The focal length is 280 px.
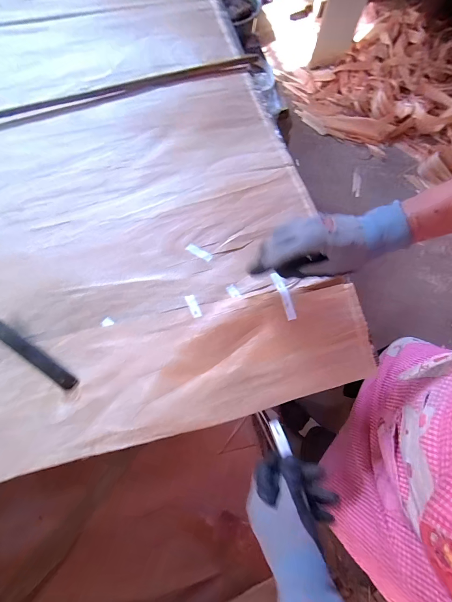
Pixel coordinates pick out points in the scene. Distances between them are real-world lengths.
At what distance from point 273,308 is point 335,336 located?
0.101 metres

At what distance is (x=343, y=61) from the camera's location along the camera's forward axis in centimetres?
174.0

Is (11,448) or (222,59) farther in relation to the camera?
(222,59)

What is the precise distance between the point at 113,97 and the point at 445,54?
7.166 feet

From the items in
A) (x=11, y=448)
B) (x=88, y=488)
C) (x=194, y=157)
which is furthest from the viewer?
(x=88, y=488)

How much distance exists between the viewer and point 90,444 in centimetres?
38.2

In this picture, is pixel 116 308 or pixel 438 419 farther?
pixel 116 308

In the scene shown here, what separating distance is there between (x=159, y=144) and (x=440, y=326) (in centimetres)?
132.8

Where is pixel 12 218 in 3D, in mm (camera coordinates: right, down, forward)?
(-364, -142, 471)

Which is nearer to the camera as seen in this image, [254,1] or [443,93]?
[254,1]

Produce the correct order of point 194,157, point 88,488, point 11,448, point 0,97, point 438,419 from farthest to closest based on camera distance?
point 88,488 → point 0,97 → point 194,157 → point 11,448 → point 438,419

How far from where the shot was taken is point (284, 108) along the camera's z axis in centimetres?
73.8

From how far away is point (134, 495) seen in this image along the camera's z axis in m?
0.972

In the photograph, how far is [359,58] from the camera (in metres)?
1.782

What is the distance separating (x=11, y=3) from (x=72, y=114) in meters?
0.424

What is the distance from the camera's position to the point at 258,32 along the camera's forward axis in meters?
1.881

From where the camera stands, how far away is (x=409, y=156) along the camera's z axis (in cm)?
155.8

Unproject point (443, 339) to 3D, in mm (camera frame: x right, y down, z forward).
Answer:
(943, 165, 1195)

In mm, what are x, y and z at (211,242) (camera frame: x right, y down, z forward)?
(-25, -98, 460)

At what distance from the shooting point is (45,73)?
2.004 ft

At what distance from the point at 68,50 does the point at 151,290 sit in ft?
2.055

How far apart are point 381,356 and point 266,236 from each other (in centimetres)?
47.1

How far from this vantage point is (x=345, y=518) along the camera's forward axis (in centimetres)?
47.1
